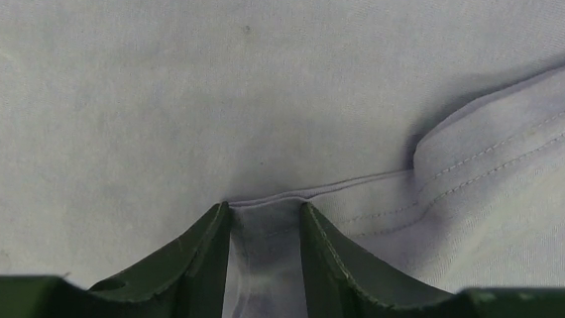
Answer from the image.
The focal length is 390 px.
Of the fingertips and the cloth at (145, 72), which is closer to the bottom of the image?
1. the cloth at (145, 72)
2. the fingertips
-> 2
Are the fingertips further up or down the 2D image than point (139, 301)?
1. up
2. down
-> 1
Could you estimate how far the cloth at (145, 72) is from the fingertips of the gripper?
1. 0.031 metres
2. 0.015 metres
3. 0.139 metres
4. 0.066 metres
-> 4
